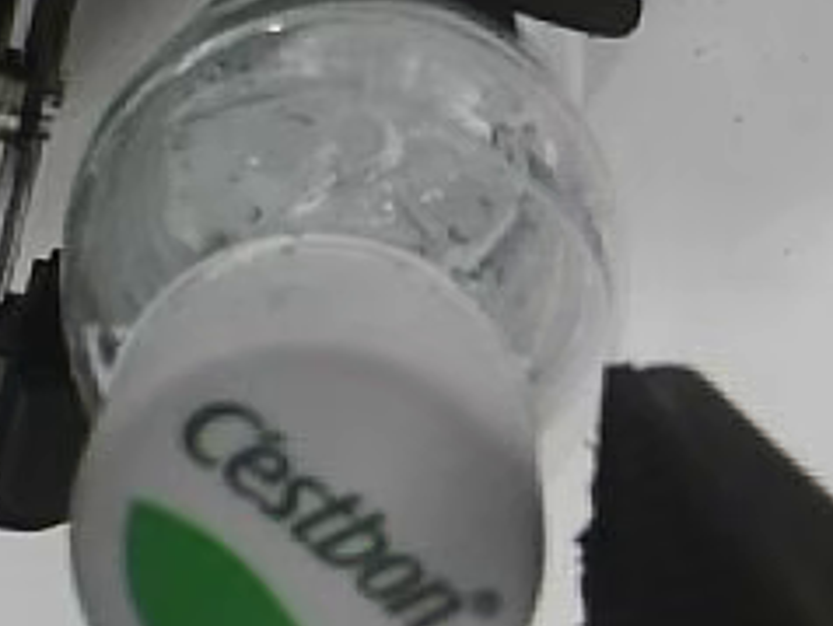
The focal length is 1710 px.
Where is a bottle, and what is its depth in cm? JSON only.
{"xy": [337, 274], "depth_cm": 12.7}
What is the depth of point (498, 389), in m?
0.122
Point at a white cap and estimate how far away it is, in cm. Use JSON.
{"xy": [306, 512], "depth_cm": 12.0}
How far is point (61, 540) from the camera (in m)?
0.321
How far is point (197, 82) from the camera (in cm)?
17.8
